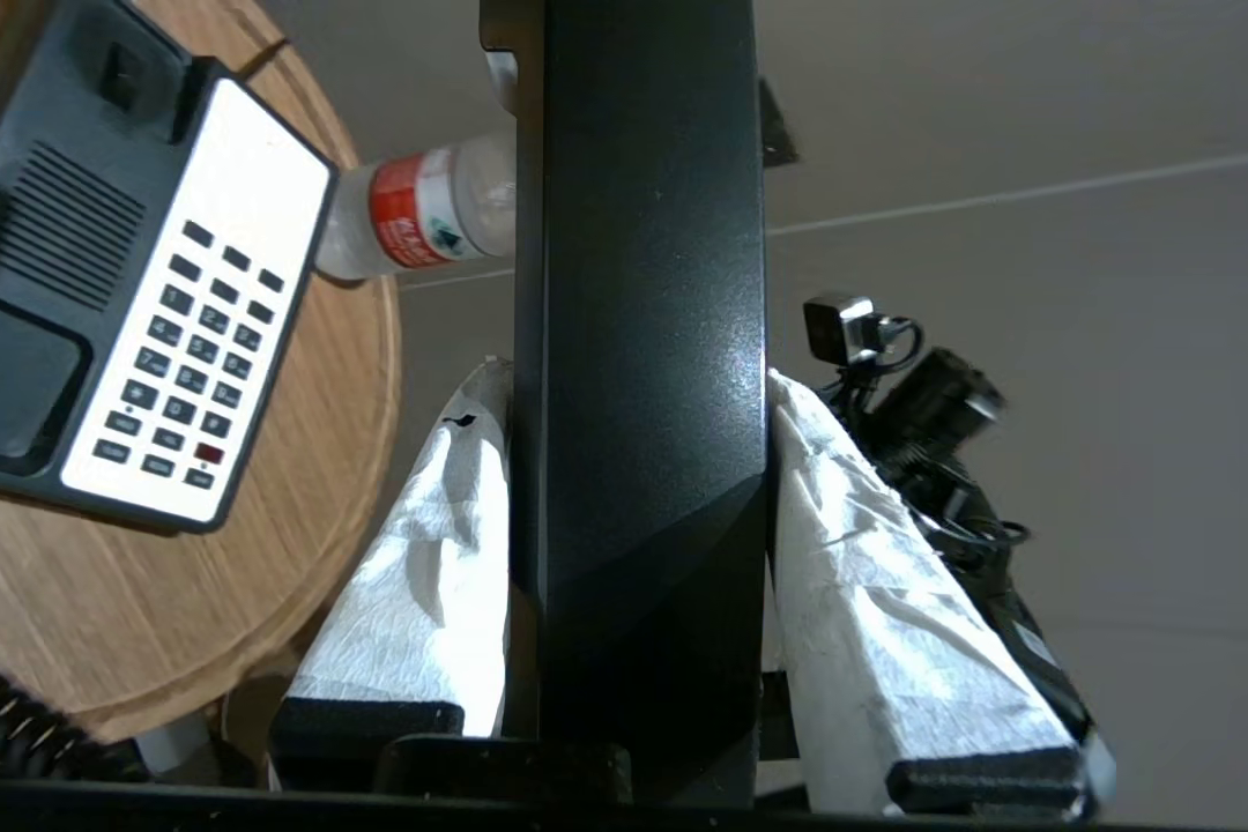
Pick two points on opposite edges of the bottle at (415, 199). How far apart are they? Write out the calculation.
True size ≈ 6.0 cm
Endpoints: (408, 157), (427, 267)
Size in pixels = √((427 − 408)² + (267 − 157)²) = 112 px
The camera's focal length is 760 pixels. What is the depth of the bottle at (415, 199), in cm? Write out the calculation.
Distance = focal length × true size ÷ size in pixels = 760 × 6.0 ÷ 112 = 40.7 cm
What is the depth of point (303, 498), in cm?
46.6
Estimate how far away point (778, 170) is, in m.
0.866
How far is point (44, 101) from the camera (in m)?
0.284
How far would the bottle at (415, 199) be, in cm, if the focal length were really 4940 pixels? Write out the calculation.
Distance = focal length × true size ÷ size in pixels = 4940 × 6.0 ÷ 112 = 264.6 cm
